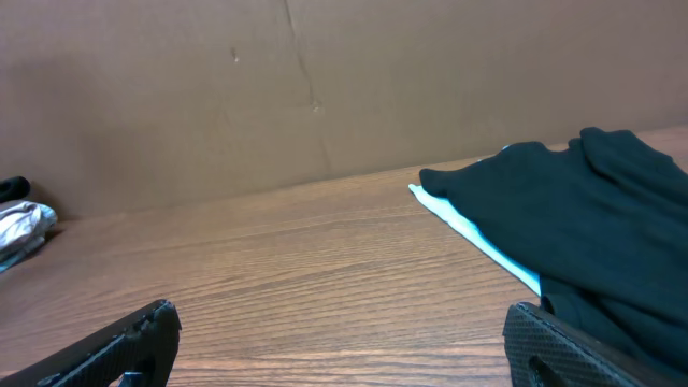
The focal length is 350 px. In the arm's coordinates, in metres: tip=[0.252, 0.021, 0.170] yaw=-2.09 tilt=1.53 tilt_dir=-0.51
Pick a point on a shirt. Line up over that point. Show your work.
Shirt: pixel (579, 215)
Going straight down, the gripper lands: below the picture
Offset right in the picture ≈ 0.225 m
Offset up in the picture ≈ 0.254 m
Picture right, in the arm's axes = (cos(yaw), sin(yaw)) = (cos(-2.09), sin(-2.09)) = (-0.496, -0.868)
Picture up, in the arm's axes = (-sin(yaw), cos(yaw)) = (0.868, -0.496)
Move = offset right × picture right + offset up × picture up = 0.225 × (-0.496, -0.868) + 0.254 × (0.868, -0.496) = (0.109, -0.321) m
New position = tip + move = (0.252, 0.021) + (0.109, -0.321) = (0.361, -0.300) m
Length of the move = √(0.109² + (-0.321)²) = 0.339 m
Lined up to begin with (within 0.02 m)? 0.339 ≥ 0.02, so no
